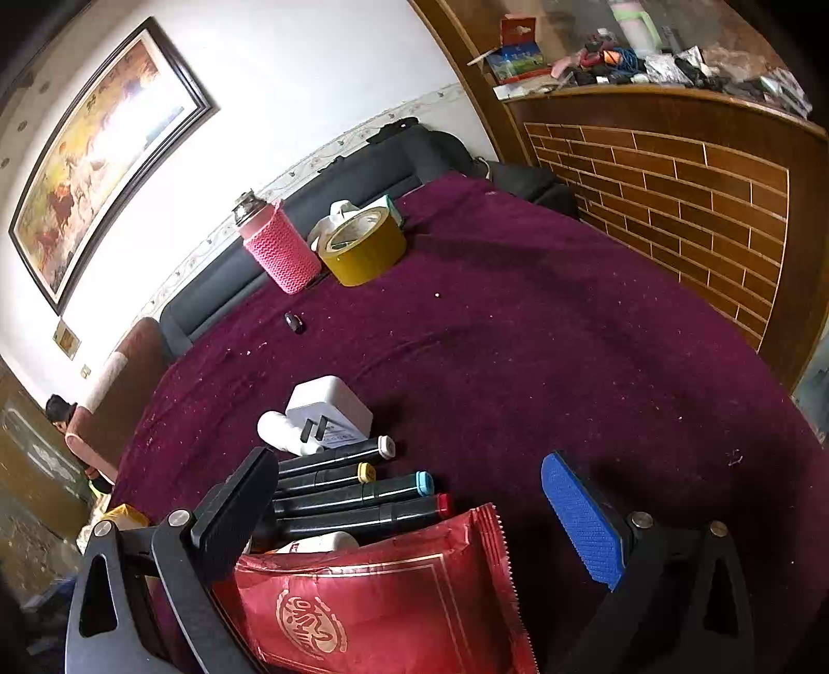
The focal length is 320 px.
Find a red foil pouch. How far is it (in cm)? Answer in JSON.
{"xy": [427, 600], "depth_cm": 8.9}
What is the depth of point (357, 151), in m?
1.32
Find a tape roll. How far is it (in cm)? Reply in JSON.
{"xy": [369, 242], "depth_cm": 35.2}
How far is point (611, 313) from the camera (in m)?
0.17
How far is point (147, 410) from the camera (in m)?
0.58
